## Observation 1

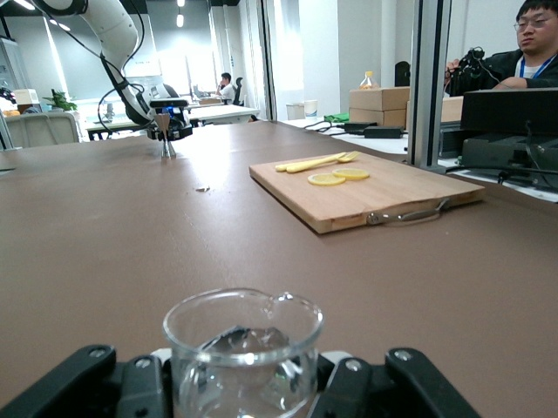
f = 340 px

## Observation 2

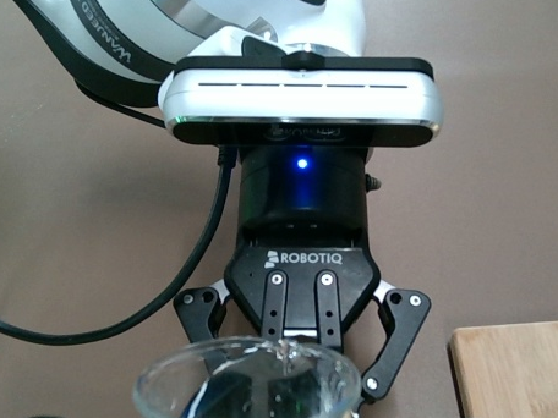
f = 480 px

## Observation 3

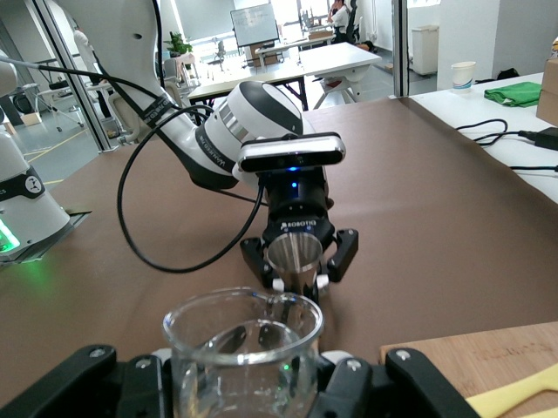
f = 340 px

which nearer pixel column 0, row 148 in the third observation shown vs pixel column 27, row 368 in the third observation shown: pixel column 27, row 368 in the third observation shown
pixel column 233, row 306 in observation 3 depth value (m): 0.154
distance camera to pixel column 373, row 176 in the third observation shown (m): 0.716
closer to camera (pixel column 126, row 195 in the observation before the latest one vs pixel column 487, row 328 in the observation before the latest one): pixel column 487, row 328 in the observation before the latest one
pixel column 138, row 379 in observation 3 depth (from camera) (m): 0.102
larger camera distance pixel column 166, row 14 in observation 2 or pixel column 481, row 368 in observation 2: pixel column 481, row 368 in observation 2
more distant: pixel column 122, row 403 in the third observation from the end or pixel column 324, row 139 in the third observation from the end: pixel column 324, row 139 in the third observation from the end
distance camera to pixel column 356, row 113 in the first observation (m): 1.279
